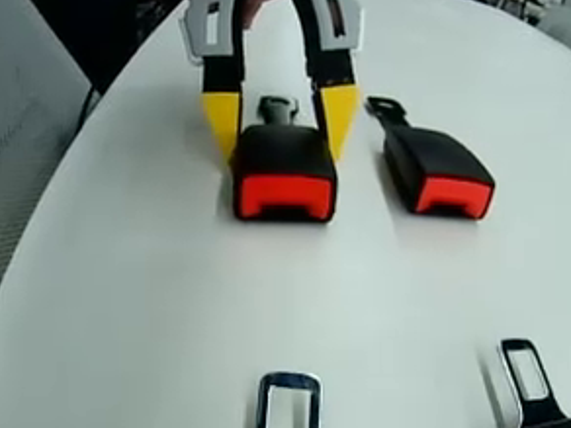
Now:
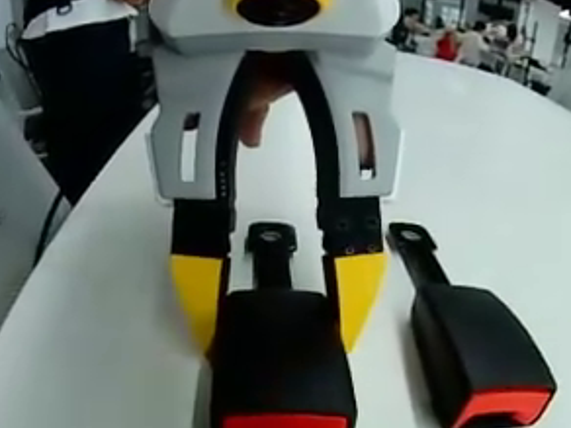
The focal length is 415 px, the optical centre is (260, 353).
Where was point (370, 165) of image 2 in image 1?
[341, 31]
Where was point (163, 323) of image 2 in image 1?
[188, 157]
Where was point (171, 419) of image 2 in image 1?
[200, 208]
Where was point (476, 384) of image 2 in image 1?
[428, 170]
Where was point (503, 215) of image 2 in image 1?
[469, 101]
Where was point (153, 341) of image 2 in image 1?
[182, 167]
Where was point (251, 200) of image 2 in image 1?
[259, 81]
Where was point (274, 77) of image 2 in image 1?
out of view
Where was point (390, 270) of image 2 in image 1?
[366, 126]
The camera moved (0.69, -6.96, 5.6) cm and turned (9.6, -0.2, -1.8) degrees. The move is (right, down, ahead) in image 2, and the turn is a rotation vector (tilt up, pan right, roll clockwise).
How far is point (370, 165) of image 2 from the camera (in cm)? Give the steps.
Match in image 1: (341, 31)
Lens distortion: too large to triangulate
Estimated depth ≈ 14.9 cm
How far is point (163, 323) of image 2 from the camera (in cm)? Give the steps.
Match in image 1: (188, 157)
Lens distortion: too large to triangulate
Estimated depth ≈ 20.4 cm
